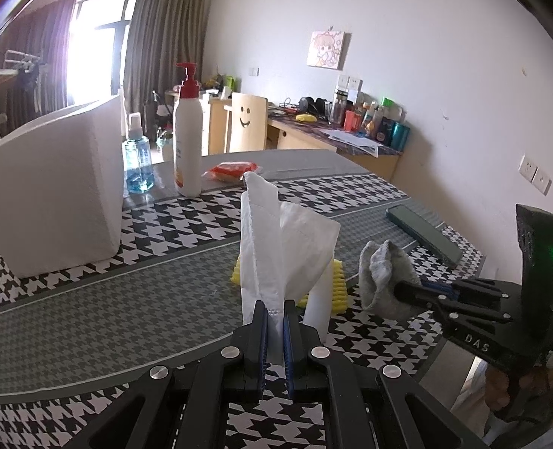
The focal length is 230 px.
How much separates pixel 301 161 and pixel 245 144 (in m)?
0.761

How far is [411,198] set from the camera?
0.497m

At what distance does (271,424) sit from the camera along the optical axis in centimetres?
11.3

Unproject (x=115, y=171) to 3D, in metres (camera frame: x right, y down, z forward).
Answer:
(-0.203, -0.073, 0.239)

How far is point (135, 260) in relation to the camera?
0.213 metres

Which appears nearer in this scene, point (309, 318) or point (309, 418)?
point (309, 418)

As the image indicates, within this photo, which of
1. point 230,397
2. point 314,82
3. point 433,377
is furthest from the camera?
point 314,82

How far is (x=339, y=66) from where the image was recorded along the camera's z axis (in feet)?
3.927

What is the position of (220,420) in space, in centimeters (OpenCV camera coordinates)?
(-1.4, 5.0, 4.2)

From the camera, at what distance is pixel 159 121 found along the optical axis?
8.281ft

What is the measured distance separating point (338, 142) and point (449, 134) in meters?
0.625

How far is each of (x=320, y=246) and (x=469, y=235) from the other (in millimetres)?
1169

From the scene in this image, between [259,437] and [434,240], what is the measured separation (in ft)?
1.226

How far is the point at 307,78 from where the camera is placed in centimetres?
144.0

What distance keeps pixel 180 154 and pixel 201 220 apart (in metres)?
0.098

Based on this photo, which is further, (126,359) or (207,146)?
(207,146)

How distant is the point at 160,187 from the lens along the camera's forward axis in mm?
345

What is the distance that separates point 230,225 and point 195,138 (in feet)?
0.423

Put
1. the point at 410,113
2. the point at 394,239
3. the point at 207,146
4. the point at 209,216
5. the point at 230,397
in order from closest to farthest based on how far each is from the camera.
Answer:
the point at 230,397 → the point at 209,216 → the point at 394,239 → the point at 410,113 → the point at 207,146

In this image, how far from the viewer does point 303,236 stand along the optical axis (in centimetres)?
14.9

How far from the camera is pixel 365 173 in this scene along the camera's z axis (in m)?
0.567

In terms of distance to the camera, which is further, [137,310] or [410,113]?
[410,113]

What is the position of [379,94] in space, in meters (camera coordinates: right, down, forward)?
(0.576, -0.751, 1.073)
